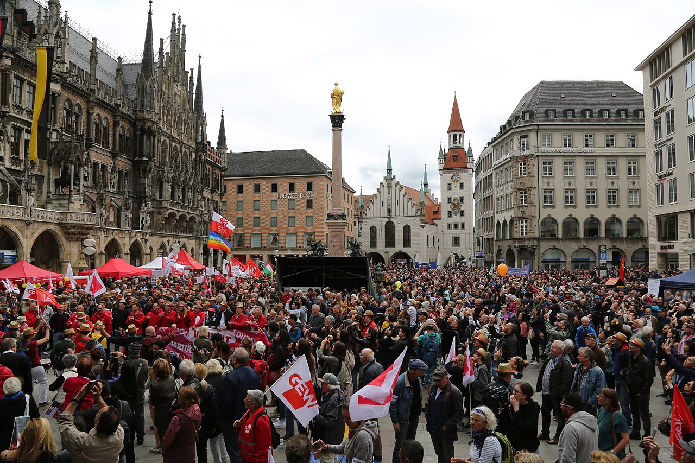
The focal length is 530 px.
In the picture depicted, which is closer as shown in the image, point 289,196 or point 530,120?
point 530,120

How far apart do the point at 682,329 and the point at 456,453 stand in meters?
5.63

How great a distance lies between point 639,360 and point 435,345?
357cm

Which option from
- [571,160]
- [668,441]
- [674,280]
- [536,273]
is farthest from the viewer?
[571,160]

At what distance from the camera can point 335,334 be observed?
1043 cm

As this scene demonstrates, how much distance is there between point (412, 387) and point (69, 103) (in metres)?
42.0

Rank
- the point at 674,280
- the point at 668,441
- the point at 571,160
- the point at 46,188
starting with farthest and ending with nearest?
the point at 571,160
the point at 46,188
the point at 674,280
the point at 668,441

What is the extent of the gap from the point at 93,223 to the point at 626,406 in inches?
1379

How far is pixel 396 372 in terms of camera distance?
6.47 meters

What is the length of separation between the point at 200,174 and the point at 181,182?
573 centimetres

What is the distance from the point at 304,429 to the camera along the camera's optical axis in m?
7.79

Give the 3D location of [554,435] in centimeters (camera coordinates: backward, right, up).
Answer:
(-929, 365, -358)

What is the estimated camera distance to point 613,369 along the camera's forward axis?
9.88 meters

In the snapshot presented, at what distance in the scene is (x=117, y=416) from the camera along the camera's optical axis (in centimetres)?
571

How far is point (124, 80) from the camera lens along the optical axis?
54500mm

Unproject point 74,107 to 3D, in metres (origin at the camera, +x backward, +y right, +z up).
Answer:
(-41.47, -21.49, 9.73)

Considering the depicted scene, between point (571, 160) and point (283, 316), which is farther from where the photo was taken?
point (571, 160)

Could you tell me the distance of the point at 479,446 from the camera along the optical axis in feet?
17.8

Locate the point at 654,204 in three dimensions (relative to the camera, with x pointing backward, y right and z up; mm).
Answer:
(-41938, 24362, 2115)

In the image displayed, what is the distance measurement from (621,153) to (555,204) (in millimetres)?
9840

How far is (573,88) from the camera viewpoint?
2584 inches

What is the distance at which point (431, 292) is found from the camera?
2298cm

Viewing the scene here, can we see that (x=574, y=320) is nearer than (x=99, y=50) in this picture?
Yes
